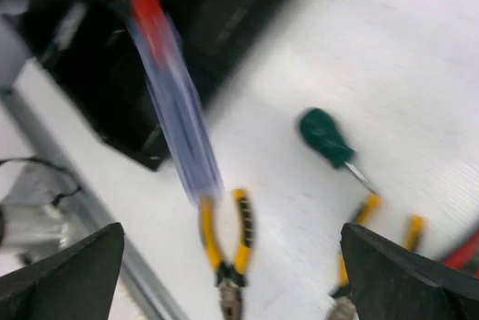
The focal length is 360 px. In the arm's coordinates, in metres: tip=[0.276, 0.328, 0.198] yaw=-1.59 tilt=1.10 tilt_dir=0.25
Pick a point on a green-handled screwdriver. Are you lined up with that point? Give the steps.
Green-handled screwdriver: at (326, 138)
Spot straight below the gripper: (339, 240)
Error right in the picture ≈ 0.001 m
Error up in the picture ≈ 0.086 m
Picture right, in the arm's axes = (cos(yaw), sin(yaw)) = (cos(-1.59), sin(-1.59)) = (-0.019, -1.000)
Picture up, in the arm's axes = (-sin(yaw), cos(yaw)) = (1.000, -0.019)
Move = error right × picture right + error up × picture up = 0.001 × (-0.019, -1.000) + 0.086 × (1.000, -0.019) = (0.086, -0.003) m
Goal = tip + move = (0.276, 0.328) + (0.086, -0.003) = (0.362, 0.325) m
Length of the move = √(0.086² + (-0.003)²) = 0.086 m
Lined up (within 0.02 m)? 0.086 ≥ 0.02, so no
